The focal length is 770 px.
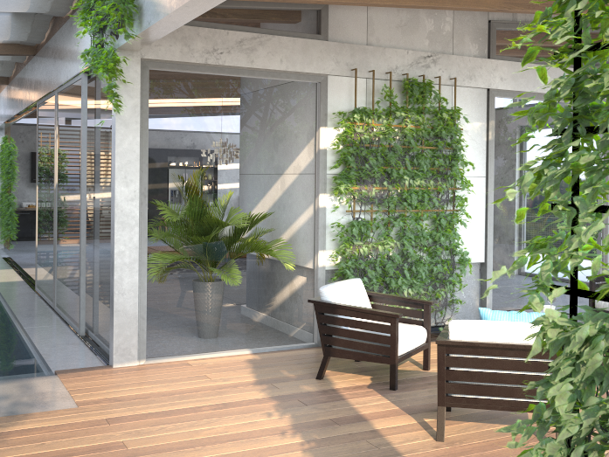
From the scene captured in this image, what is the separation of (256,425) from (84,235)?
374 cm

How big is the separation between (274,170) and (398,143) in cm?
141

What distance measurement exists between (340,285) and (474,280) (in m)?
2.54

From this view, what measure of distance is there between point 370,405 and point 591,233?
13.2 feet

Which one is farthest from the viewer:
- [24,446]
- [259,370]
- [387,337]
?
[259,370]

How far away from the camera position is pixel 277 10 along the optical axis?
23.8ft

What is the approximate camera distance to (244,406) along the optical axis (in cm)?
561

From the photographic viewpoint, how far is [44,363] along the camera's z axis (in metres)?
7.21

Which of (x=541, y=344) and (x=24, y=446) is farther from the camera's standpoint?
(x=24, y=446)

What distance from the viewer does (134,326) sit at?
22.3 feet

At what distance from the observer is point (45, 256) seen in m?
10.5

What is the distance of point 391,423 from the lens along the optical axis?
5228mm

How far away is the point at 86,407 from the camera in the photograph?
18.3 ft

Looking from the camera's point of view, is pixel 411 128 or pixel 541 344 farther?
pixel 411 128

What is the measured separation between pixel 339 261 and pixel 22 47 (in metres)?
6.54

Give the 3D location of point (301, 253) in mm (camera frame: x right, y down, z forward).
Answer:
(-23, 243, 7523)

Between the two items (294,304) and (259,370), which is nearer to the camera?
(259,370)

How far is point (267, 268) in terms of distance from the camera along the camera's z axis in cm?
738

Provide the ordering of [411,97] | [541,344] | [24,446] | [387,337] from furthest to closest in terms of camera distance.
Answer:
1. [411,97]
2. [387,337]
3. [24,446]
4. [541,344]

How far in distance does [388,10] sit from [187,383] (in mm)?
4145

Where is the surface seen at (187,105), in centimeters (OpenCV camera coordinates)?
(-105, -110, 694)

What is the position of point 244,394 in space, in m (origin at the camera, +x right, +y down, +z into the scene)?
(-0.45, 1.24, 5.93)

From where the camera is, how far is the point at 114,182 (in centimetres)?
666
